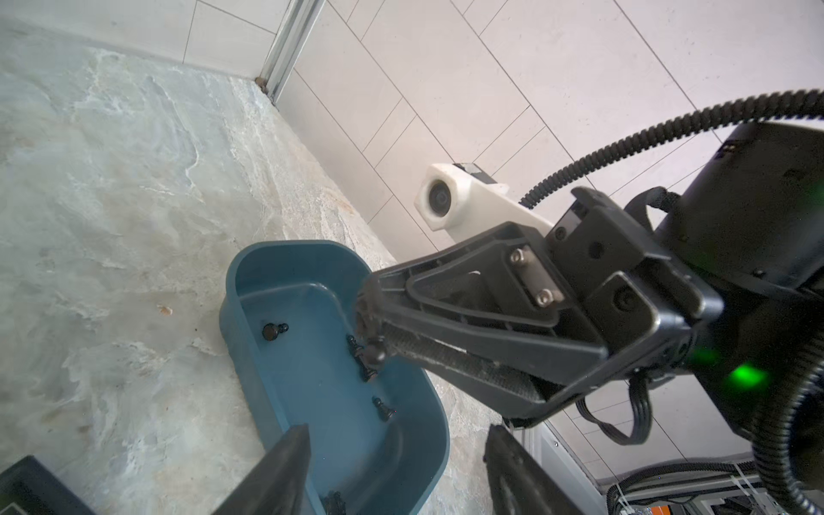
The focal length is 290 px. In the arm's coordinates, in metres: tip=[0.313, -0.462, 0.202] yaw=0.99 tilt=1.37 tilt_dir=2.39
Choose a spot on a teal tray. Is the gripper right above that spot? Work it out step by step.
Teal tray: at (230, 320)
Spot straight below the gripper: below the image
Offset right in the image: about -0.051 m
Offset up in the image: about 0.114 m
Image right, in the arm's axes = (cos(yaw), sin(yaw)) = (cos(0.99), sin(0.99)) = (0.549, 0.836)
Image up, in the arm's axes = (-sin(yaw), cos(yaw)) = (-0.836, 0.549)
Move = offset right * image right + offset up * image up = -0.051 * (0.549, 0.836) + 0.114 * (-0.836, 0.549) = (-0.123, 0.020) m
New position = tip + move = (0.313, -0.462) + (-0.123, 0.020) = (0.190, -0.442) m
Distance to move = sqrt((-0.123)^2 + 0.020^2) = 0.125 m
Lined up (within 0.02 m)? 0.125 >= 0.02, so no
